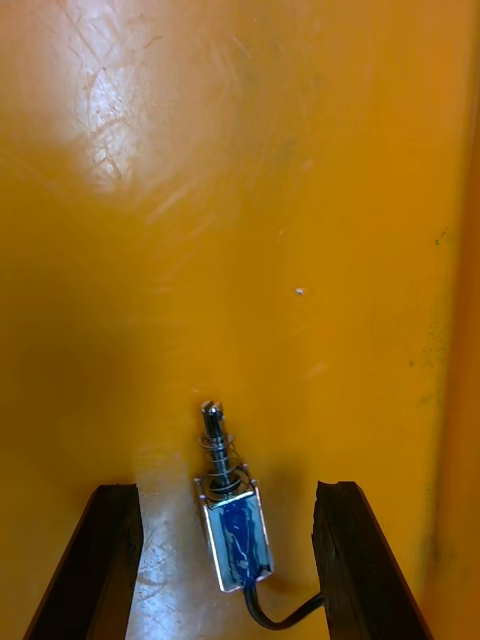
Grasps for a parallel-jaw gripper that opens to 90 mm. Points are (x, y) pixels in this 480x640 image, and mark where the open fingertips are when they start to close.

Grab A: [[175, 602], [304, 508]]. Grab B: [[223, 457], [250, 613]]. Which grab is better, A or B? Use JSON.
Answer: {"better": "A", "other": "too_narrow"}

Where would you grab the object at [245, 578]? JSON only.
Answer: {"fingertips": [[173, 578], [293, 510]]}

